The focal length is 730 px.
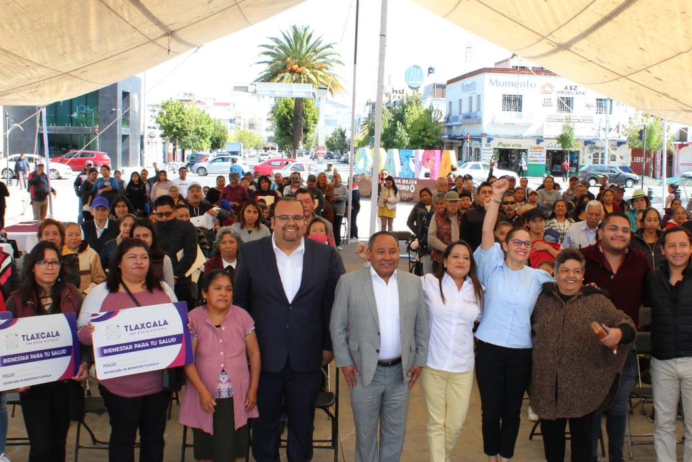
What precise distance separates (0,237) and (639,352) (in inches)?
334

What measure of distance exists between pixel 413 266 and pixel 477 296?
636 centimetres

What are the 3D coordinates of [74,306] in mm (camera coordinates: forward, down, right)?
(4208, 430, -1533)

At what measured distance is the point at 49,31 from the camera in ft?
24.8

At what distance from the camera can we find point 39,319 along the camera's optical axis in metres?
3.87

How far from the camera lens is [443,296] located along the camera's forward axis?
4.39m

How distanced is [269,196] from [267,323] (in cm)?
818

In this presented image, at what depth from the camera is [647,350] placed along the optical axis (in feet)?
17.1

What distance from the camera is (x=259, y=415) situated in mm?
4313

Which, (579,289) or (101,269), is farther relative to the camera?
(101,269)

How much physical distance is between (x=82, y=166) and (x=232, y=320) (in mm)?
43199

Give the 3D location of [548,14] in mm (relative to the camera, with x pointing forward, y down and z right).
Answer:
(8083, -2402, 2253)

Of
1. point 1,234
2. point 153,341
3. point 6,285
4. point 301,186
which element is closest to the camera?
point 153,341

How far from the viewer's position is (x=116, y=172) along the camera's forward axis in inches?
731

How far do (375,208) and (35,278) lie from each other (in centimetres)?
330

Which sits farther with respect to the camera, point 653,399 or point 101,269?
point 101,269

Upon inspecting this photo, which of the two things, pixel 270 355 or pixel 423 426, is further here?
pixel 423 426

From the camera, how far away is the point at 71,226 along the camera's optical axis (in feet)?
21.6

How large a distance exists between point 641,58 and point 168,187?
9.33 metres

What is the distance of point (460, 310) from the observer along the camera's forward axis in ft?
14.3

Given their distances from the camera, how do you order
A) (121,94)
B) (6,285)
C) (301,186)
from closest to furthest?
(6,285), (301,186), (121,94)

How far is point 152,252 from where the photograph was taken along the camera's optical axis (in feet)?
16.1

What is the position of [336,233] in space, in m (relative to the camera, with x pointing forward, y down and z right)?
(15.06, 0.05, -0.19)
